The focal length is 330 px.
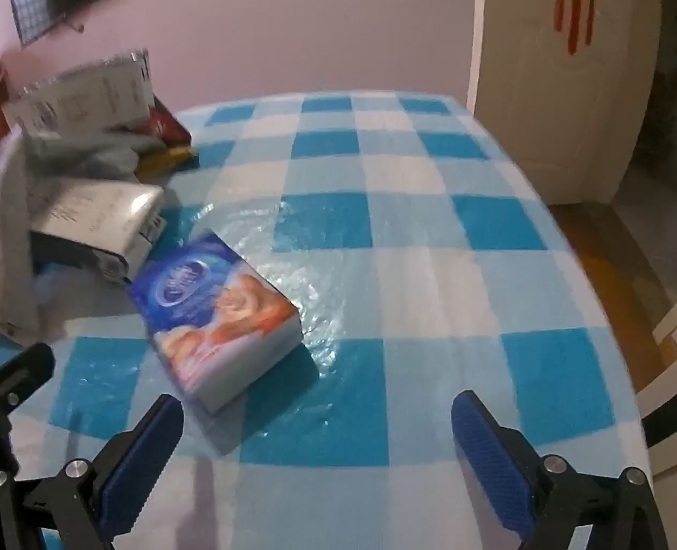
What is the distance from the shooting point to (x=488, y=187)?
22.4 cm

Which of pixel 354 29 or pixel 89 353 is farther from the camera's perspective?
pixel 354 29

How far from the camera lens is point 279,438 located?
112 mm

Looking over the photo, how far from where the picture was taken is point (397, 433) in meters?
0.112

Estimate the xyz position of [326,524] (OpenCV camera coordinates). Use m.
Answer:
(-0.003, 0.084, 0.089)

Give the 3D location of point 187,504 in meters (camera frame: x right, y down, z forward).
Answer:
(-0.056, 0.084, 0.092)

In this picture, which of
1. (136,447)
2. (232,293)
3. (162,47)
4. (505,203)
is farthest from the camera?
(162,47)

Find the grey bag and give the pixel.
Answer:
(2,265)

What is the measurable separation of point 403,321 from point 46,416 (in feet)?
0.626

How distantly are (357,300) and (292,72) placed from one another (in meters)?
1.328

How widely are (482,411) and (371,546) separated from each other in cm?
5.9

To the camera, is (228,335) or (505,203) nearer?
(228,335)

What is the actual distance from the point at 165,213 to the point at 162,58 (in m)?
1.340

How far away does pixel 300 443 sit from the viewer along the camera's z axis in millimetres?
111

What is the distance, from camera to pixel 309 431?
11.4 centimetres

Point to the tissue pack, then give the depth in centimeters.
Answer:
(221,319), 12.0 centimeters

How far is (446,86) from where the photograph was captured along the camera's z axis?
1.188 metres

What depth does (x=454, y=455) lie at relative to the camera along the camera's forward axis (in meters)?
0.105

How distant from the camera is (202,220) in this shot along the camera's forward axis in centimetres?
20.5
